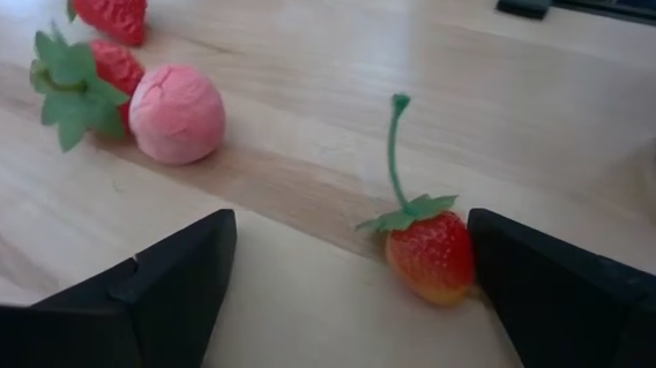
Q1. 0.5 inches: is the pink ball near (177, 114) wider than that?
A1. yes

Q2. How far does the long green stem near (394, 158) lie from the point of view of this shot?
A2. roughly 5.4 inches

